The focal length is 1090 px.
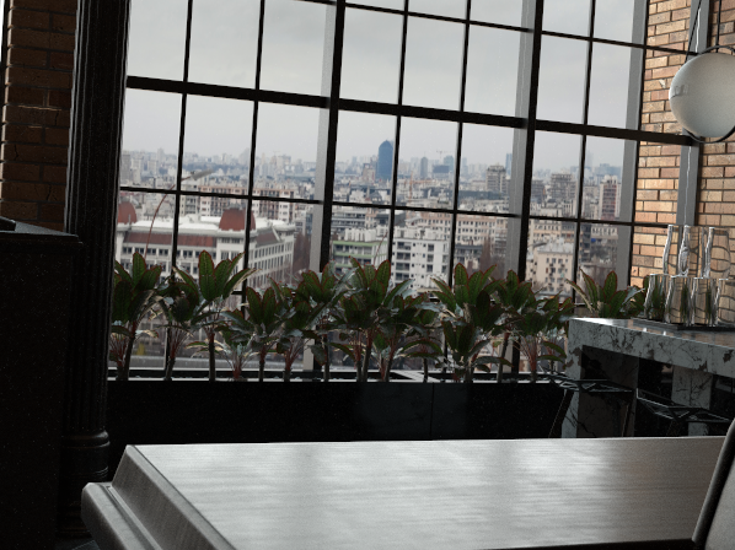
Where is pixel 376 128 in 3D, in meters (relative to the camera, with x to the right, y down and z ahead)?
(0.05, -0.81, 5.97)

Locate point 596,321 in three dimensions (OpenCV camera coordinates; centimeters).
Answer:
(95, 19, 461)

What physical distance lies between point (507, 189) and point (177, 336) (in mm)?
2099

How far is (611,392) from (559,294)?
1.99 meters

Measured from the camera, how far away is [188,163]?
5.54m

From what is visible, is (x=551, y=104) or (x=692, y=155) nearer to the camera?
(x=551, y=104)

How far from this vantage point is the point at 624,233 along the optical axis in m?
6.71

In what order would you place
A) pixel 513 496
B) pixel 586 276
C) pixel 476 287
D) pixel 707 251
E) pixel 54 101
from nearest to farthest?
pixel 513 496 → pixel 707 251 → pixel 54 101 → pixel 476 287 → pixel 586 276

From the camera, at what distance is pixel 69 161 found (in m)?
4.07

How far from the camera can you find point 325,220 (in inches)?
228

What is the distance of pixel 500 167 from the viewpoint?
631cm

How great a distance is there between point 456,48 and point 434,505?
19.4 feet

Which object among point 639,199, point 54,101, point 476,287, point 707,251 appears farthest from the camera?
point 639,199

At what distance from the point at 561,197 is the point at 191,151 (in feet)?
7.42

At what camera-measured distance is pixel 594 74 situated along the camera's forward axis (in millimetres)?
6535

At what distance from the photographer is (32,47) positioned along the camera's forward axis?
16.3 feet

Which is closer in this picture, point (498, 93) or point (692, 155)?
point (498, 93)

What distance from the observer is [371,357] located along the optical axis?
5765 millimetres

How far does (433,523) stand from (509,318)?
5550 mm

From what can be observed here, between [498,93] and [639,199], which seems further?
[639,199]

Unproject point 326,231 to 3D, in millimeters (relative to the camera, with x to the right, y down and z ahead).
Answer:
(-220, -233, 5796)

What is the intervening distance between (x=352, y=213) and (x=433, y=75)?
910 millimetres

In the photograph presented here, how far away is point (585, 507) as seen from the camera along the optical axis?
1.39 ft
